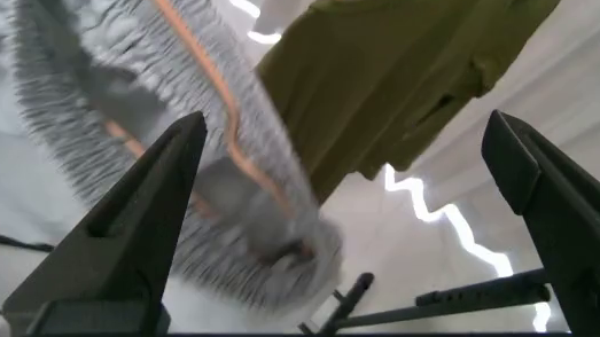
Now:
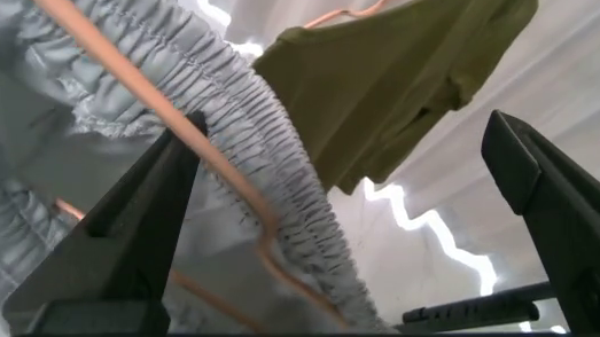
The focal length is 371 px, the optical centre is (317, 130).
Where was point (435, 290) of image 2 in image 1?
[450, 283]
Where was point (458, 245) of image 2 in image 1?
[476, 241]
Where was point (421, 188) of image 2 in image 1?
[442, 181]
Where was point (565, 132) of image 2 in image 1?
[587, 130]
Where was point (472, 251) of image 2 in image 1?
[490, 247]
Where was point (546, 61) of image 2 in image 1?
[573, 56]
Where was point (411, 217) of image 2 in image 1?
[430, 210]
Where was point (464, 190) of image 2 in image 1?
[484, 185]
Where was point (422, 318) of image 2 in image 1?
[435, 300]
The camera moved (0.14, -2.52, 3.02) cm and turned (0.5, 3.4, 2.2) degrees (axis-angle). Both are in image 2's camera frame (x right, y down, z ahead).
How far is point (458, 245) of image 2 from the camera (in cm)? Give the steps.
Match in image 1: (476, 241)
Lens distortion: small
Corrected for the turn = (476, 241) rotated by (-0.5, -3.4, -2.2) degrees = (455, 236)
Parallax in y = 236 - 245 = -9 px, too small to triangulate
Depth by eye: about 143.5 cm
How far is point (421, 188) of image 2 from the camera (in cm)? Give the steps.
Match in image 1: (442, 181)
Lens distortion: small
Corrected for the turn = (442, 181) rotated by (-0.5, -3.4, -2.2) degrees = (420, 179)
Parallax in y = 179 - 188 = -9 px, too small to triangulate
Depth by eye: about 136.5 cm
